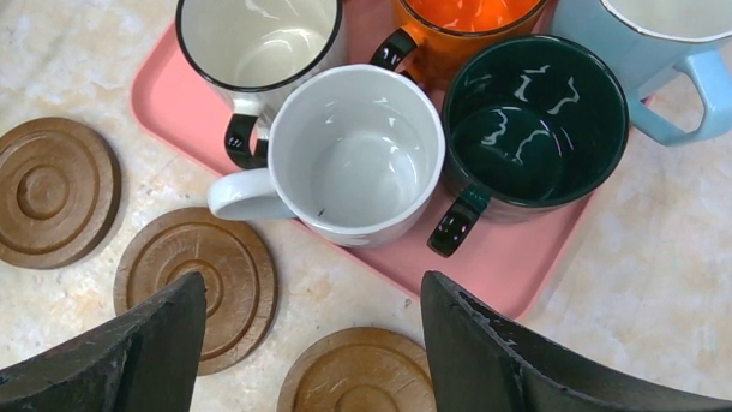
The left/right gap between the gripper fingers and the tan coaster at (x=48, y=174) measures 194 millimetres to the left.
Depth-wise, along the approach, the dark green cup lies in front of the fingers by 171 millimetres.
For alignment with the dark green cup, the direction of travel is right.
The gap between the jaw tips and the pink tray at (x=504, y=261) is about 210 millimetres.
To line the gripper up with the brown coaster at (x=186, y=243), it needs to move 89 millimetres to the left.
